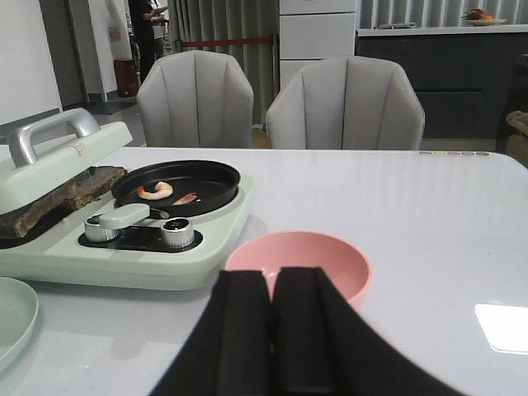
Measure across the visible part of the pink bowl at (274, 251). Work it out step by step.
True span ≈ 13.3 cm
Opposite edges: (230, 255), (370, 275)
Span in the image = √((370 − 230)² + (275 − 255)²) = 141 px
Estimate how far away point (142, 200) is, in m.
0.523
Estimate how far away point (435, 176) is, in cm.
74.0
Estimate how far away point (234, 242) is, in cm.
45.6
